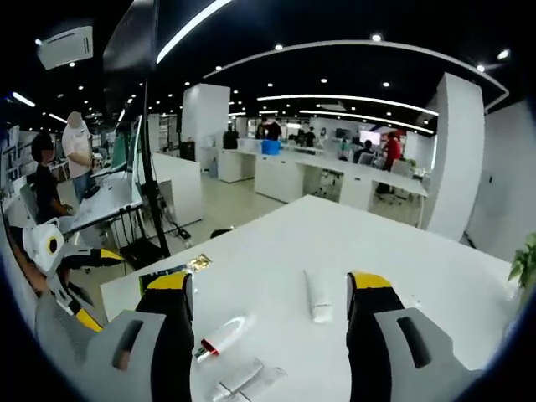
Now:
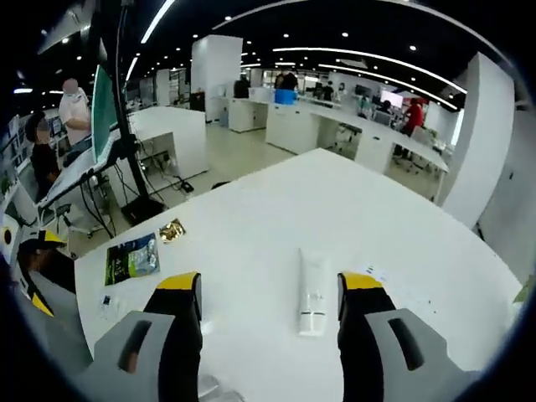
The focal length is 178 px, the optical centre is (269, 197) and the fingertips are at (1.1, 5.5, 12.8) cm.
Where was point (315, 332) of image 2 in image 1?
[326, 319]
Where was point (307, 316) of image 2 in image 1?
[320, 308]
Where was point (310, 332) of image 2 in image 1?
[322, 318]
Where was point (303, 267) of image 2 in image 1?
[309, 282]
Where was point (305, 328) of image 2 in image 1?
[318, 317]
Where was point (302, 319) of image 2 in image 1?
[315, 310]
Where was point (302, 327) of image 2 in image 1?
[316, 317]
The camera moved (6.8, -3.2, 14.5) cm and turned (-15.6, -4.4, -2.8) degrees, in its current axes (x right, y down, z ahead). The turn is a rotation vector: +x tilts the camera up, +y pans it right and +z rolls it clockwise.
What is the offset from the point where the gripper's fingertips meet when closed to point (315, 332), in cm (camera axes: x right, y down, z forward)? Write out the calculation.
In image 1: (326, 319)
Lens distortion: large, but it mostly cancels out here
Without the rotation = (326, 319) rotated by (15.6, 4.4, 2.8) degrees = (328, 262)
Shift in y = 262 - 332 = -70 px
Pixels from centre = 262 - 197 = 65 px
Depth = (focal length * move down - pixels from centre * move ahead) / shift = (178 * (-3.2) - 65 * 14.5) / (-70) = (-569.6 - 942.5) / (-70) = -1512.1 / (-70) = 21.6 cm
Right of the camera: about 7.4 cm
Down from the camera: about 21.8 cm
Offset = (right, down, depth) - fingertips = (7.4, 21.8, 21.6) - (1.1, 5.5, 12.8) = (6.3, 16.3, 8.8) cm
Between the fingers? no
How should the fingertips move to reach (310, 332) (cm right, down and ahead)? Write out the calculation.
In image 1: (322, 318)
Lens distortion: large, but it mostly cancels out here
Without the rotation = (322, 318) rotated by (15.6, 4.4, 2.8) degrees = (325, 261)
Shift in y = 261 - 332 = -71 px
Pixels from centre = 261 - 197 = 64 px
Depth = (focal length * move down - pixels from centre * move ahead) / shift = (178 * (-3.2) - 64 * 14.5) / (-71) = (-569.6 - 928) / (-71) = -1497.6 / (-71) = 21.1 cm
Right of the camera: about 6.3 cm
Down from the camera: about 20.9 cm
Offset = (right, down, depth) - fingertips = (6.3, 20.9, 21.1) - (1.1, 5.5, 12.8) = (5.2, 15.4, 8.3) cm
Between the fingers? no
